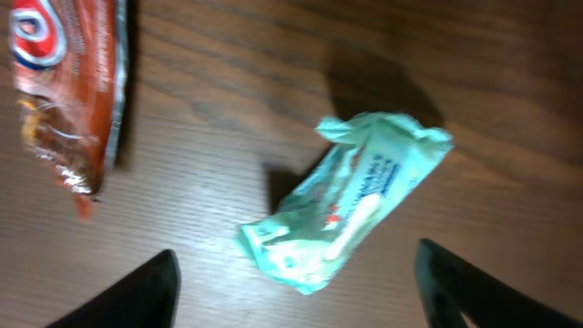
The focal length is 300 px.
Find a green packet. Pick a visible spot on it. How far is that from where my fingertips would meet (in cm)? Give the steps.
Where the fingertips would meet: pixel (288, 271), depth ≈ 9.5 cm
Green packet: pixel (387, 151), depth ≈ 13.7 cm
Ahead = object depth - fingertip depth = 13.7 - 9.5 = 4.2 cm
Right of the fingertips ≈ 4.6 cm
Down from the fingertips ≈ -4.0 cm
Total distance = √(ahead² + right² + down²) = √(4.2² + 4.6² + (-4.0)²) = 7.4 cm
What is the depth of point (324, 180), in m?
0.163
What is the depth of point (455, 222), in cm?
19.0
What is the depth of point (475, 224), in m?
0.191
